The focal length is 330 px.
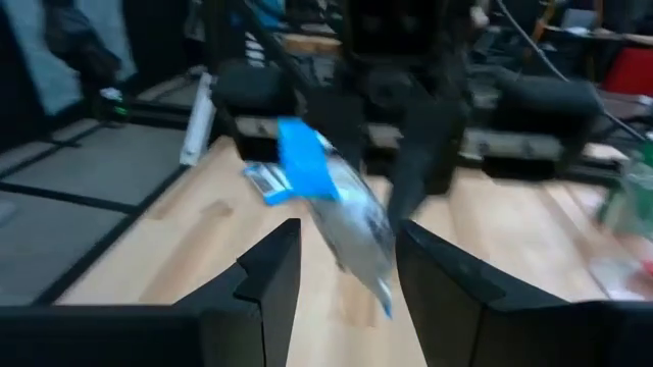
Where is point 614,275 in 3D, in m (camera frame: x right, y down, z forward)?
(0.316, 0.103, 0.361)

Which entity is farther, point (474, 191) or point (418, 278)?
point (474, 191)

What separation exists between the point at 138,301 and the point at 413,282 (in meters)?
0.287

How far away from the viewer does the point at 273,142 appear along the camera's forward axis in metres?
0.208

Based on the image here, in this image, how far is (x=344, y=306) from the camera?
0.303 metres

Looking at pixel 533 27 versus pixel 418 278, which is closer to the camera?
pixel 418 278

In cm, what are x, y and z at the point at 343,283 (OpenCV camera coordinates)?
(1.7, 10.0, 32.6)

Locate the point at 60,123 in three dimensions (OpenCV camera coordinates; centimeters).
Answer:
(-201.0, -43.7, 250.2)

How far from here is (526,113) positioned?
160 millimetres

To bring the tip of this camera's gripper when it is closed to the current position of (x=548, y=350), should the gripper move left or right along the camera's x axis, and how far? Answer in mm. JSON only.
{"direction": "right", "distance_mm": 20}

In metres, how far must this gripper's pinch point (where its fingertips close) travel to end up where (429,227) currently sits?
0.326

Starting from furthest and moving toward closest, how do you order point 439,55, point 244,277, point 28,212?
point 28,212
point 439,55
point 244,277

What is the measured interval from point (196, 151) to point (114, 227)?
0.177m

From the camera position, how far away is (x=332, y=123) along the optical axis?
6.26 inches

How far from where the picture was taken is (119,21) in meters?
2.911

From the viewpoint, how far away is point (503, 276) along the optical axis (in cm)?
6.9

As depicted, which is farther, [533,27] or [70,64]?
[533,27]

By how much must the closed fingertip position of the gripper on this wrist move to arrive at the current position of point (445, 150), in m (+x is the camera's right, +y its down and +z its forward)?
(0.046, -0.033, 0.048)

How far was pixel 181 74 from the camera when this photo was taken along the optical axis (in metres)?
3.703

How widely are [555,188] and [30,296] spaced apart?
0.667 metres

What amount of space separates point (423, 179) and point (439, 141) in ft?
0.067

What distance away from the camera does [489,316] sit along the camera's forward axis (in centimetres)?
5.8

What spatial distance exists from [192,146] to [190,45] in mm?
3778

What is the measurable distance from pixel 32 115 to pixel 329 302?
2.928 m

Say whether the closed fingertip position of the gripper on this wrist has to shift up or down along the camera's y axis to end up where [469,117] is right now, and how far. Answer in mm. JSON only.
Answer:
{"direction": "up", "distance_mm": 47}

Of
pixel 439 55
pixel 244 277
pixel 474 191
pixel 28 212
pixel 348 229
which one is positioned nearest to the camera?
pixel 244 277

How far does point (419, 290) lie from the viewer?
3.40 inches
